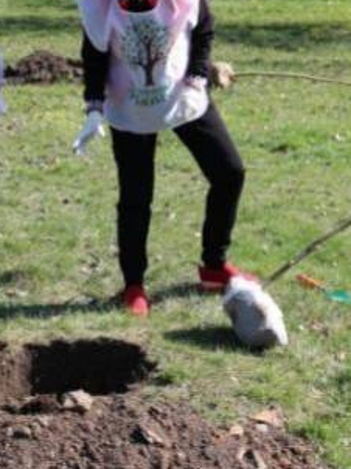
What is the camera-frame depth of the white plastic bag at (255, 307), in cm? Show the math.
Opposite edges: (235, 276), (271, 347)
Real span across the view: about 34.4 cm
Span in the image = sqrt((271 - 235)^2 + (347 - 276)^2) = 80 px
Focal length: about 1220 px
Distance = focal length * real span / span in the image = 1220 * 34.4 / 80 = 524.6 cm
